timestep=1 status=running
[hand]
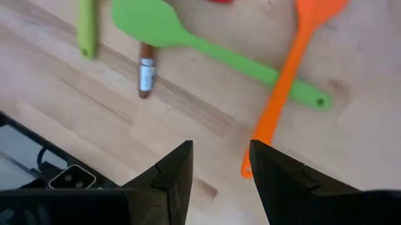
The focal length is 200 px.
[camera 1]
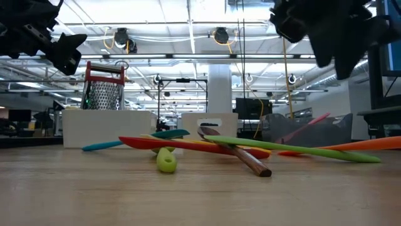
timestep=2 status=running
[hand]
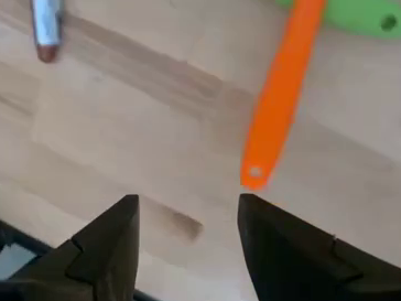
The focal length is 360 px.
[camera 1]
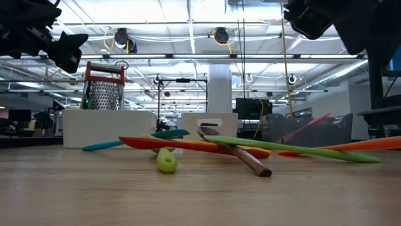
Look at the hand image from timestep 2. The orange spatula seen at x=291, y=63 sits 84 mm from the gripper's fingertips.
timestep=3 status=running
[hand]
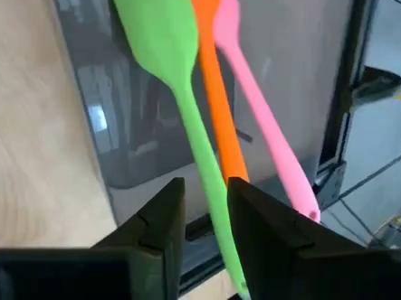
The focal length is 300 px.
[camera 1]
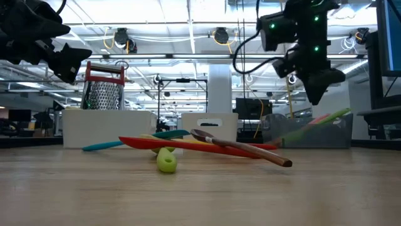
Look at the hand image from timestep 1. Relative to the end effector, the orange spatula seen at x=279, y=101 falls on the right.
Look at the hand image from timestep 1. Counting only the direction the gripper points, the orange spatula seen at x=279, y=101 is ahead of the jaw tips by 63 mm.
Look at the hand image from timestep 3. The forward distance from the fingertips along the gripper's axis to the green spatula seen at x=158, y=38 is 65 mm.
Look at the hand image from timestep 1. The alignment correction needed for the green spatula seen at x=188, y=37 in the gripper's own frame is 21 mm to the left and 56 mm up.
